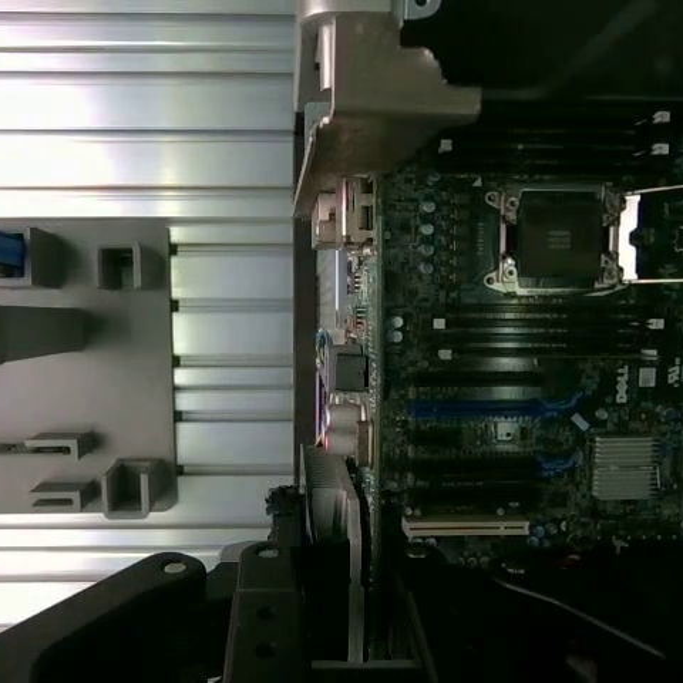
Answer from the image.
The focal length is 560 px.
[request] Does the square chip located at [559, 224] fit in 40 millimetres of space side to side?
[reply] No
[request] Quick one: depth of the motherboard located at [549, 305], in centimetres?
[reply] 38 centimetres.
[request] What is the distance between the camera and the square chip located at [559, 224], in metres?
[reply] It's roughly 0.38 metres from the lens.
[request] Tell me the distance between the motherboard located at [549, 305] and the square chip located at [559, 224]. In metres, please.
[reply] About 0.06 metres apart.
